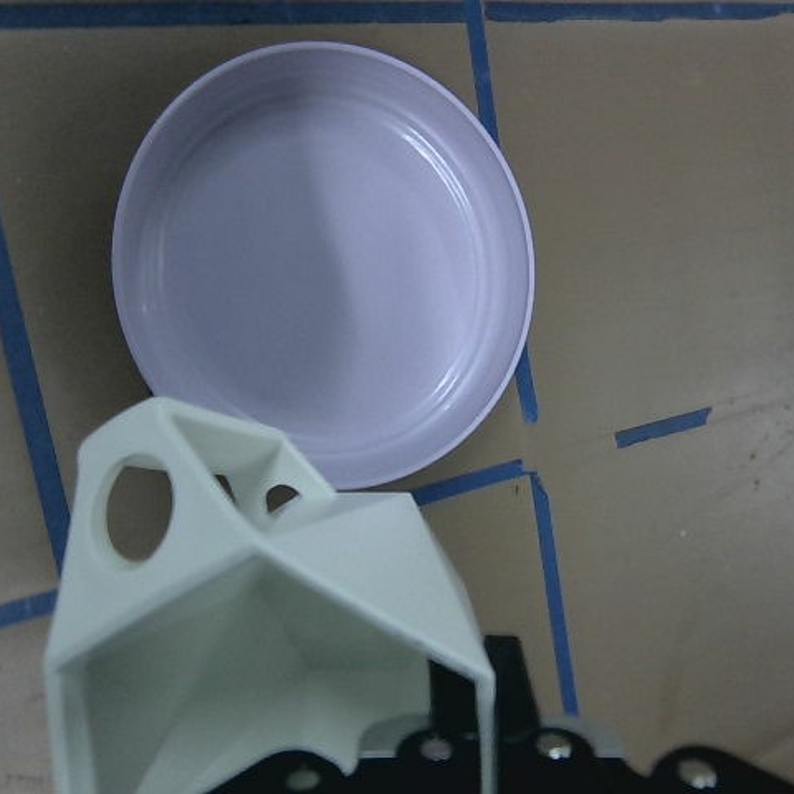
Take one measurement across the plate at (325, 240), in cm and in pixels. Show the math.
Real size ~ 19.0 cm
Edges: (136, 154), (519, 352)
Apparent size = sqrt((519 - 136)**2 + (352 - 154)**2) = 431 px
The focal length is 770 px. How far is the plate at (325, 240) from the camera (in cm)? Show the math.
Distance = focal length * real size / apparent size = 770 * 19.0 / 431 = 33.9 cm
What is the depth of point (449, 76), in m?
0.362
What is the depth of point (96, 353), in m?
0.326
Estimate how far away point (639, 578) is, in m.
0.411
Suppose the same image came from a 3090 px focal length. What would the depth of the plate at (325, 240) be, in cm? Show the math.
Distance = focal length * real size / apparent size = 3090 * 19.0 / 431 = 136.2 cm
